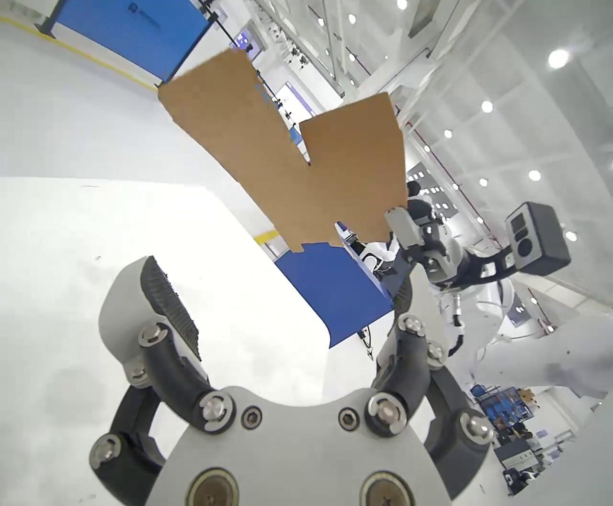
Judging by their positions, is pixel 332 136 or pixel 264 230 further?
pixel 264 230

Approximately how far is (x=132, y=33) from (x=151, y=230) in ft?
11.10

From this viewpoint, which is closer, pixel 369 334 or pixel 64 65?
pixel 64 65

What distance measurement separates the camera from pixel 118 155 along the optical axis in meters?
1.59

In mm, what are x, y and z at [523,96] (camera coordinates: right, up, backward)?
(5802, 4204, -5265)

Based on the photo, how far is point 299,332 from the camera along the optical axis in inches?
22.97

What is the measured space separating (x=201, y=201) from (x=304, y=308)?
1.360 feet

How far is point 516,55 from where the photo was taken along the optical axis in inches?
190.90

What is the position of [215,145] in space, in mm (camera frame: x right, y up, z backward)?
(-76, 103, -205)

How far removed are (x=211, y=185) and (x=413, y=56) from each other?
714.2 cm

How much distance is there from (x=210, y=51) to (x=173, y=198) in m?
3.75

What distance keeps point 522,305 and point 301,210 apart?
9.15 meters

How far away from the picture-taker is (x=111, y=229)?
0.34 m

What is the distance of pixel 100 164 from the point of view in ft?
4.63

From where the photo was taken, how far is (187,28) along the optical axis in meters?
2.52

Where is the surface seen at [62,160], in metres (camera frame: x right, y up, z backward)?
(-1.323, 0.556, -1.183)

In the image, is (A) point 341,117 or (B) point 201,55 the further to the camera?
(B) point 201,55

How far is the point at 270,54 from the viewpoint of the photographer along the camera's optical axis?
632.3 centimetres

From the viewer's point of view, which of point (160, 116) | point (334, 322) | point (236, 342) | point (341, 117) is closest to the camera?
point (341, 117)

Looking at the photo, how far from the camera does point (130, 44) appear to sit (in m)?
2.32

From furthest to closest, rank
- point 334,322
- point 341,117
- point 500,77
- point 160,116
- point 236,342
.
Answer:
1. point 500,77
2. point 160,116
3. point 334,322
4. point 236,342
5. point 341,117

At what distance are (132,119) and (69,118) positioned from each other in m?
0.73

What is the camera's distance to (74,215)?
12.10 inches
